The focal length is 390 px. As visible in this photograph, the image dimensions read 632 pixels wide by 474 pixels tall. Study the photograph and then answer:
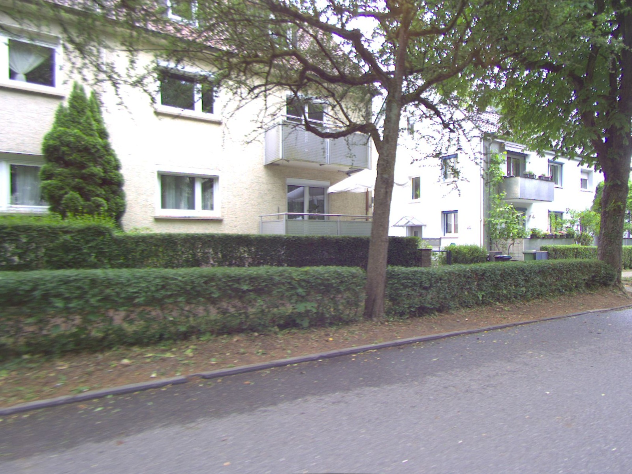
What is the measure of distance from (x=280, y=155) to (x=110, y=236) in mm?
5444

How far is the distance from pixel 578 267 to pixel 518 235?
7678 mm

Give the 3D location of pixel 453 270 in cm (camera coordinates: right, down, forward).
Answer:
(284, 67, 789)

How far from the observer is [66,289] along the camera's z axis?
446 centimetres

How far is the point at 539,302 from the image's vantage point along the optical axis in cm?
886

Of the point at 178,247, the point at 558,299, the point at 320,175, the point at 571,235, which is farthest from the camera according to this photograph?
the point at 571,235

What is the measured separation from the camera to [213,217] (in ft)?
40.0

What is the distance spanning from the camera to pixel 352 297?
6.45 meters

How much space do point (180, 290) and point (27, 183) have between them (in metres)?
7.54

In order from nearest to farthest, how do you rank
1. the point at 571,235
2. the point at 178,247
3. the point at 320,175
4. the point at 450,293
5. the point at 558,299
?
the point at 450,293
the point at 178,247
the point at 558,299
the point at 320,175
the point at 571,235

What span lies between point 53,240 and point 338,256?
259 inches

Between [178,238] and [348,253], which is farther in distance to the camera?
[348,253]

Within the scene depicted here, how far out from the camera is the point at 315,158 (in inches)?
494

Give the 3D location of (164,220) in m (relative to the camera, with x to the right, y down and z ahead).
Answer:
(-4.34, -0.46, 11.48)

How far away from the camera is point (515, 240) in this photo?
18042 mm

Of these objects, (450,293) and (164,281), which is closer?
(164,281)

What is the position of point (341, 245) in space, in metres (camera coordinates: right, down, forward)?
(0.73, 0.23, 10.95)

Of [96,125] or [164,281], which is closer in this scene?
[164,281]

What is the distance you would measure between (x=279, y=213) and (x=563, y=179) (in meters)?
19.6

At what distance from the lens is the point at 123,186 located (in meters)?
10.9

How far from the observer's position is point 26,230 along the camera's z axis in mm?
7344

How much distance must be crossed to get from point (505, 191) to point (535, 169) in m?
4.09

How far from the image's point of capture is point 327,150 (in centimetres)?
1282
